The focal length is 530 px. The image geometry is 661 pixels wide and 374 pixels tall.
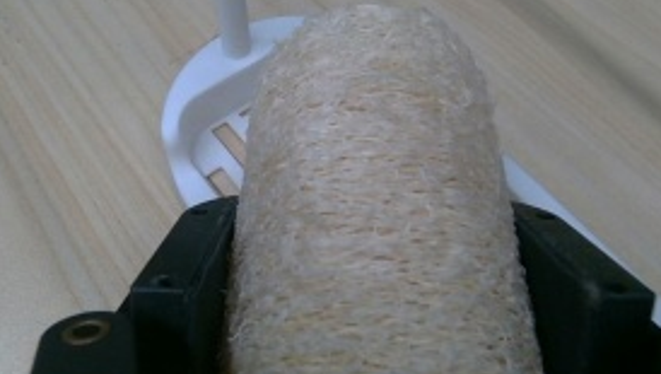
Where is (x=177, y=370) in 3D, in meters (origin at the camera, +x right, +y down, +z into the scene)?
(-0.020, 0.023, 0.066)

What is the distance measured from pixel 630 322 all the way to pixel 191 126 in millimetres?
104

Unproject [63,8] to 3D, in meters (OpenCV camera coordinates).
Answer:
(-0.084, -0.057, 0.164)

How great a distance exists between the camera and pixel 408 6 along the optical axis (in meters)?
0.171

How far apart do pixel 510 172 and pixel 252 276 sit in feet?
0.215

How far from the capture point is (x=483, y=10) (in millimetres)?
172

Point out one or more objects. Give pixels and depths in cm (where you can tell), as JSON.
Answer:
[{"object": "white slotted tray", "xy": [203, 131], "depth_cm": 13.7}, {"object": "beige loofah sponge", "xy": [370, 247]}]

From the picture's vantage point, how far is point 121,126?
0.144 metres

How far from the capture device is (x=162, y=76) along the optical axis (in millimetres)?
153

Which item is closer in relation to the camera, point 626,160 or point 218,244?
point 218,244

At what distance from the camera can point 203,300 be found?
68 mm

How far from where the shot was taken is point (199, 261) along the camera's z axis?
71 mm

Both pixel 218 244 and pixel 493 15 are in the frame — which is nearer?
pixel 218 244

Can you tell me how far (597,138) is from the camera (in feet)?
0.495

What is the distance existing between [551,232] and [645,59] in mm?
115

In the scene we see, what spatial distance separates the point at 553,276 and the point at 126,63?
13.1 centimetres

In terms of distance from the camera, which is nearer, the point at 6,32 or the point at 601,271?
the point at 601,271

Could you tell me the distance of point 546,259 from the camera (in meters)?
0.076
